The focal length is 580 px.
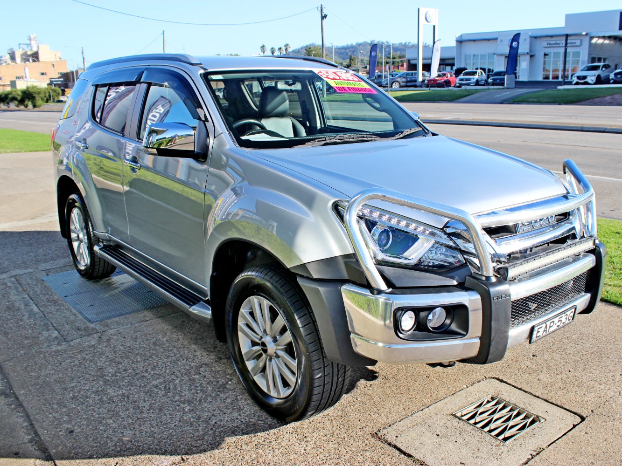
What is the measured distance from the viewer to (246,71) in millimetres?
3998

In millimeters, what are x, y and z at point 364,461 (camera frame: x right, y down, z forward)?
(255, 1085, 2756)

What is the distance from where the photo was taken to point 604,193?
8.86m

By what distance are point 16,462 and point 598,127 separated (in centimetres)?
1780

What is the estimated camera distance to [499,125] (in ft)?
64.2

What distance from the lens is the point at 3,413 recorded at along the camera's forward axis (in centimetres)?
328

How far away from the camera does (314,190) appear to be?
2.79 metres

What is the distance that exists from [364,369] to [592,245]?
5.06 ft

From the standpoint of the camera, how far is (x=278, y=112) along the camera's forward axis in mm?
3987

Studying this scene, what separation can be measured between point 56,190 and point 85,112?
3.14 feet

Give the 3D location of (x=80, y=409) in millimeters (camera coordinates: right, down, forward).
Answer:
(-1291, 993, 3290)

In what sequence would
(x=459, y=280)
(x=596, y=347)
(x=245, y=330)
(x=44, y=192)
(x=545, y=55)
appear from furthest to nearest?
(x=545, y=55) > (x=44, y=192) > (x=596, y=347) > (x=245, y=330) > (x=459, y=280)

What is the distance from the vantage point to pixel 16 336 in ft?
14.0

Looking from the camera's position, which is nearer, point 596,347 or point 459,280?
point 459,280

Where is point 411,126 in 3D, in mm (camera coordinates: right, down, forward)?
(765, -809, 4393)

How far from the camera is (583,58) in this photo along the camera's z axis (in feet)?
191

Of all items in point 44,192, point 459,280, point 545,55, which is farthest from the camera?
point 545,55

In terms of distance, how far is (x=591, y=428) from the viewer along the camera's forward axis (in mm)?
2966

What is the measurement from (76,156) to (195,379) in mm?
2554

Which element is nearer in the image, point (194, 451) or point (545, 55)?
point (194, 451)

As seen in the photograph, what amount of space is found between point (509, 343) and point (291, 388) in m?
1.12

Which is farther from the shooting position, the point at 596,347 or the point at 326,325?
the point at 596,347

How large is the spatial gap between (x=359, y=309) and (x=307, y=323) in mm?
336
